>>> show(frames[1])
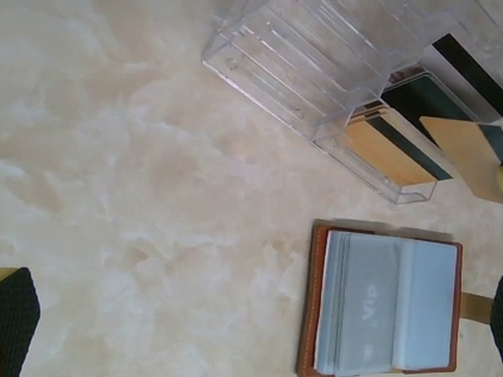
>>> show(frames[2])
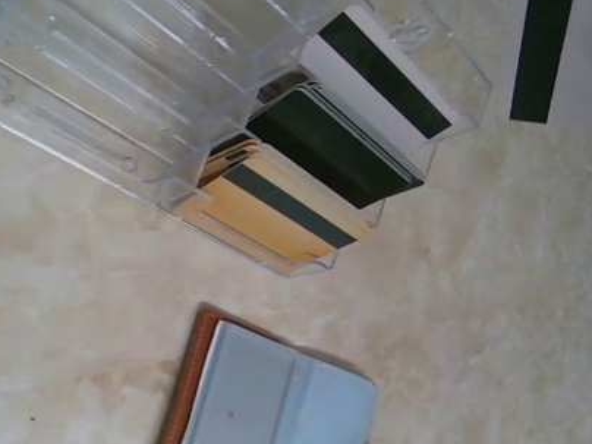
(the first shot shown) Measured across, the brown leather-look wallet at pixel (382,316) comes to 10.0 cm.
